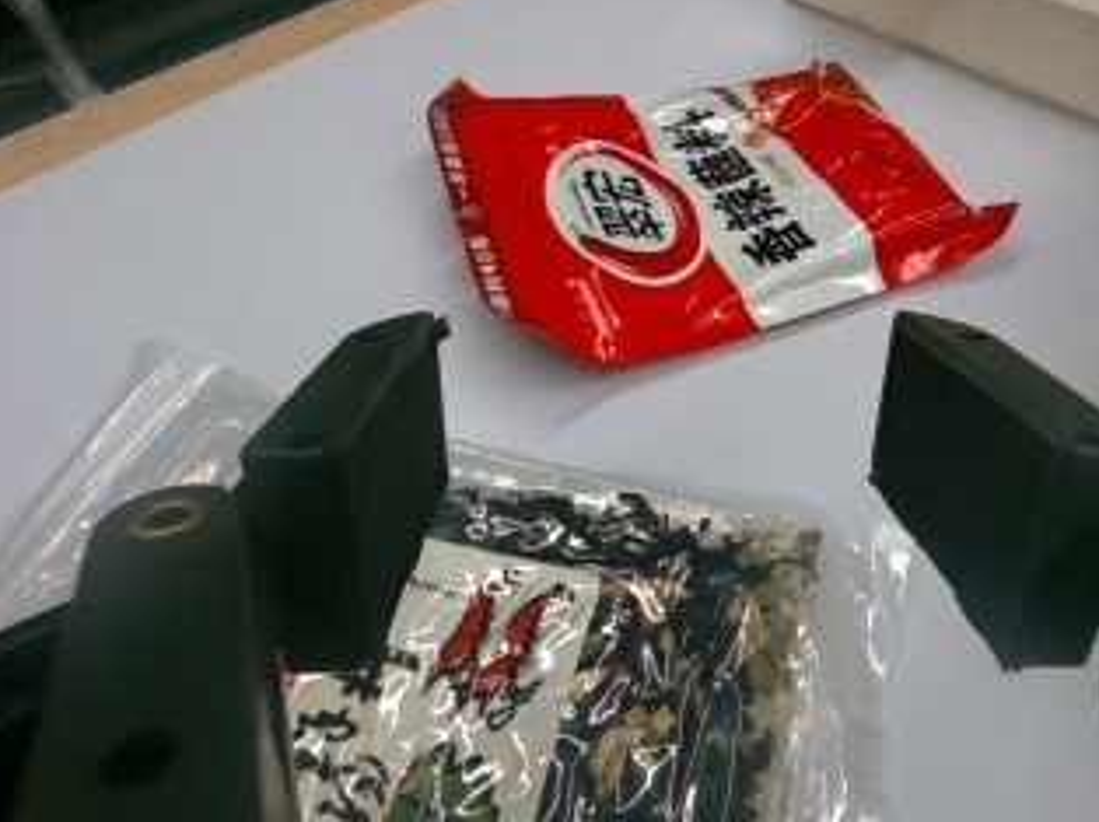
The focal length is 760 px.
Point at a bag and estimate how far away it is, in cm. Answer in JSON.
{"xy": [610, 680], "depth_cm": 19.5}
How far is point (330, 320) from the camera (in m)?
0.298
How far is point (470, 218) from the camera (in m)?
0.292
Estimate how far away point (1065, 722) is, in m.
0.213
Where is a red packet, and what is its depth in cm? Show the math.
Position in the image: (698, 201)
Edges: (461, 227), (968, 203)
Span in pixels = √((968 - 461)² + (227 - 203)²) = 508 px
Physical span ≈ 20.4 cm
Depth = focal length × physical span / span in pixels = 760 × 20.4 / 508 = 30.5 cm
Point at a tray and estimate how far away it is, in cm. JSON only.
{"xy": [1065, 36], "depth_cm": 35.1}
